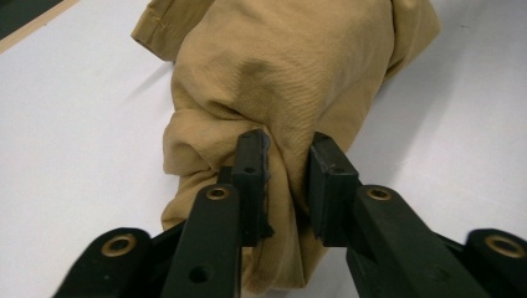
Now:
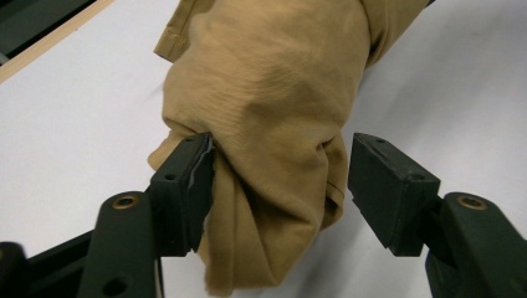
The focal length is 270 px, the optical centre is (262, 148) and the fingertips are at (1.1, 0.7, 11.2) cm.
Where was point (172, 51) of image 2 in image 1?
[152, 37]
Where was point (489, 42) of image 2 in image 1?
[476, 35]
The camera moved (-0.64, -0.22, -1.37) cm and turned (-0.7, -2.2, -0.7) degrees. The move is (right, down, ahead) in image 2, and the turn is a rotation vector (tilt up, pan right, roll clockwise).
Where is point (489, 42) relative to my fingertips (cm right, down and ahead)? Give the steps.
In image 1: (476, 35)
Lens distortion: small
Corrected for the turn = (476, 35) rotated by (0.7, 2.2, 0.7) degrees = (496, 30)
Disparity in y = 30 - 42 = -12 px
Pixels from centre = 30 - 148 = -118 px
Depth = (focal length * move down - pixels from centre * move ahead) / disparity = (270 * (-0.22) - (-118) * (-1.37)) / (-12) = (-59.4 - 161.66) / (-12) = -221.06 / (-12) = 18.4 cm
Right of the camera ≈ 15.6 cm
Down from the camera ≈ -7.3 cm
From the fingertips = (right, down, depth) - fingertips = (15.6, -7.3, 18.4) - (1.1, 0.7, 11.2) = (14.5, -8.0, 7.2) cm
Between the fingers? no
